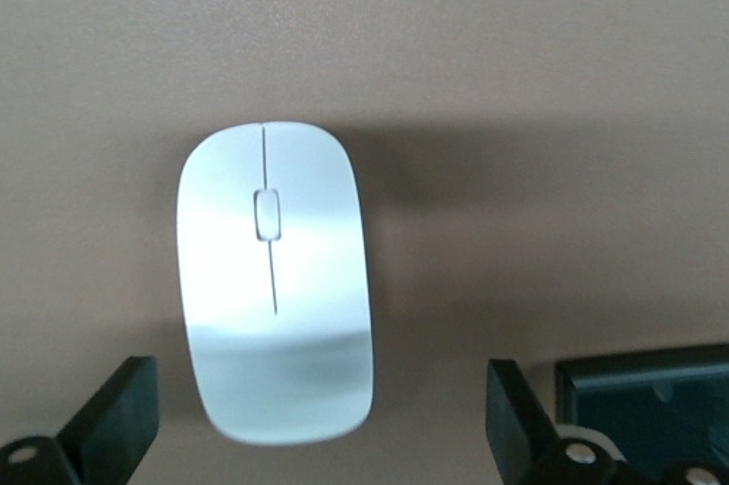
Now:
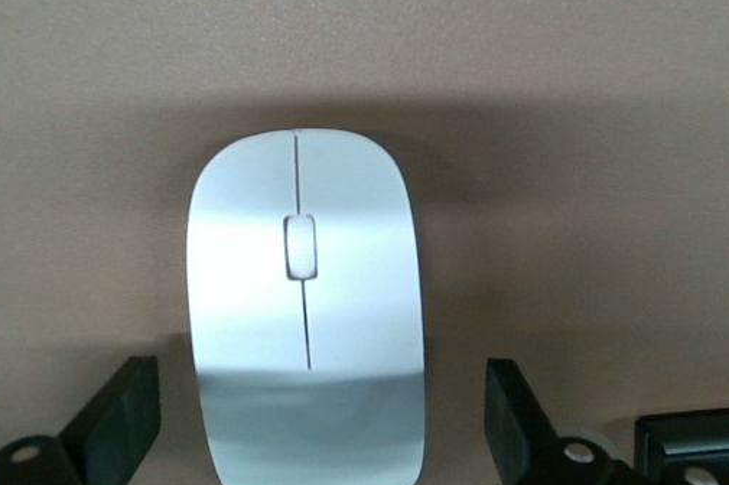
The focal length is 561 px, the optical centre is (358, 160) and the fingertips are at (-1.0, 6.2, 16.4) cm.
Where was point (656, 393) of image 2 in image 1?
[570, 341]
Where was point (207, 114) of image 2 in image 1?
[192, 114]
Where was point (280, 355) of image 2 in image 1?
[255, 310]
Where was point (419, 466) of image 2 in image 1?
[369, 405]
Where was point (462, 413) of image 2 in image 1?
[407, 365]
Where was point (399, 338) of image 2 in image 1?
[348, 296]
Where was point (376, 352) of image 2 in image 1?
[330, 308]
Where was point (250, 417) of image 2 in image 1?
[232, 360]
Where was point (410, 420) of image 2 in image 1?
[361, 368]
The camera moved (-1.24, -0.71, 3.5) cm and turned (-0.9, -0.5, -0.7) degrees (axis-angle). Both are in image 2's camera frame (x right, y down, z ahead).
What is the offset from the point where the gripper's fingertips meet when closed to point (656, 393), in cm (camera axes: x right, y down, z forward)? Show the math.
In image 1: (570, 341)
Lens distortion: small
With the camera's turn undone = (570, 341) rotated by (0.9, 0.5, 0.7) degrees = (572, 334)
Disparity in x = 572 − 656 = -84 px
Pixels from centre = 572 − 358 = 214 px
Depth = (focal length × move right − pixels from centre × move ahead) ÷ disparity = (561 × (-1.24) − 214 × 3.5) ÷ (-84) = (-695.64 − 749) ÷ (-84) = -1444.64 ÷ (-84) = 17.2 cm
Right of the camera ≈ 9.3 cm
Down from the camera ≈ 7.2 cm
Offset = (right, down, depth) − fingertips = (9.3, 7.2, 17.2) − (-1.0, 6.2, 16.4) = (10.3, 1.0, 0.8) cm
If I closed now, would that point be between the fingertips? no
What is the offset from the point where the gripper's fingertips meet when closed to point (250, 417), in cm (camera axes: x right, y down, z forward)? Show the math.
In image 1: (232, 360)
Lens distortion: small
With the camera's turn undone = (232, 360) rotated by (0.9, 0.5, 0.7) degrees = (235, 348)
Disparity in y = 348 − 417 = -69 px
Pixels from centre = 348 − 160 = 188 px
Depth = (focal length × move down − pixels from centre × move ahead) ÷ disparity = (561 × (-0.71) − 188 × 3.5) ÷ (-69) = (-398.31 − 658) ÷ (-69) = -1056.31 ÷ (-69) = 15.3 cm
Right of the camera = (x − centre x) × depth ÷ focal length = (250 − 358) × 15.3 ÷ 561 = -2.9 cm
Down from the camera = (y − centre y) × depth ÷ focal length = (417 − 160) × 15.3 ÷ 561 = 7.0 cm
Offset = (right, down, depth) − fingertips = (-2.9, 7.0, 15.3) − (-1.0, 6.2, 16.4) = (-1.9, 0.8, -1.1) cm
If I closed now, would that point be between the fingertips? yes
